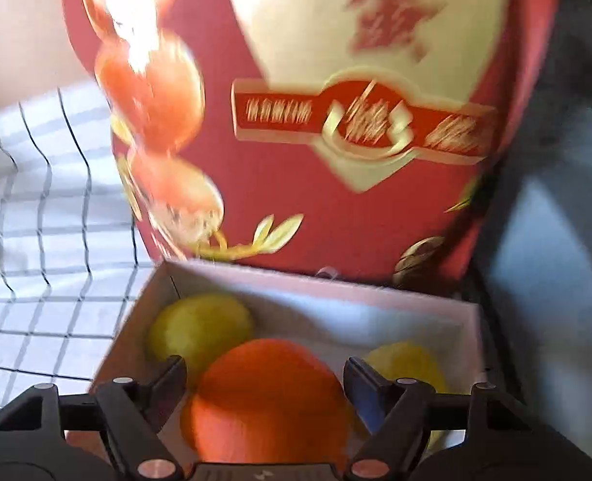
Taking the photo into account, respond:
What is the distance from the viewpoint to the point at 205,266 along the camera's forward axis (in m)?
0.211

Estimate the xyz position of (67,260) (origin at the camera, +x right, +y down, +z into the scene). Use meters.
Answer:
(-0.207, 0.014, 0.284)

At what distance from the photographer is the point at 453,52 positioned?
0.407ft

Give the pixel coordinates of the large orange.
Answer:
(264, 401)

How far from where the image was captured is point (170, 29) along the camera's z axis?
0.140m

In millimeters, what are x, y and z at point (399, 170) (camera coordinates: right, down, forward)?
(48, -33, 161)

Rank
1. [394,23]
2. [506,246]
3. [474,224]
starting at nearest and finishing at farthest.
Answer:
[394,23] → [474,224] → [506,246]

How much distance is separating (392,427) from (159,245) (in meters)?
0.238

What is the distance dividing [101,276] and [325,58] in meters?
0.269

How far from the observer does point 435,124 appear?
0.144m

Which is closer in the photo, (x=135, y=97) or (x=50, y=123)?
(x=135, y=97)

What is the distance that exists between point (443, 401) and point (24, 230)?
1.138 feet

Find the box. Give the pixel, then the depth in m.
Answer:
[308,284], 0.201 m

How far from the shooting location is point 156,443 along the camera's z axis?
0.191ft

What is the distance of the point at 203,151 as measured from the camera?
0.177 m

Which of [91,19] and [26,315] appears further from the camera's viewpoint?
[26,315]

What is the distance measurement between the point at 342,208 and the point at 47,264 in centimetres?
27.3

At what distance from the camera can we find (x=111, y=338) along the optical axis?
0.819ft

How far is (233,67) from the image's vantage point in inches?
5.75
